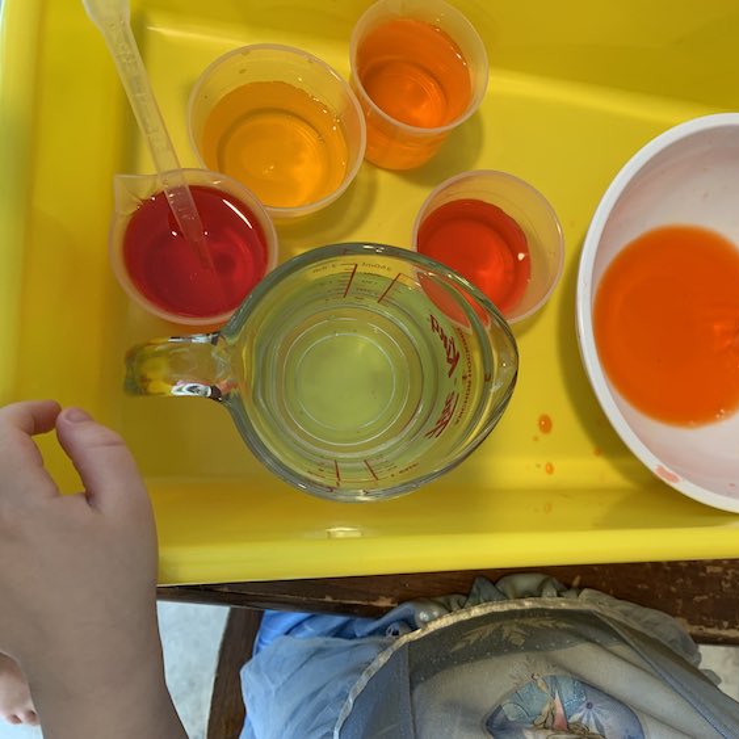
What's the biggest dimension of the glass measuring cup at <349, 369>? Answer in a sentence.
Answer: I'd guess 6.5 inches.
Quick one: is the glass measuring cup at <349, 369> under 7 inches wide? Reply YES or NO.
Answer: YES
How wide should I open the fingers to get around the plastic cup of red dye at <177, 260>? Answer in a sentence.
Answer: It's about 2.8 inches across.
i wonder if the plastic cup of yellow dye at <278, 126> is wider than 7 inches
Reply YES or NO.
Answer: NO
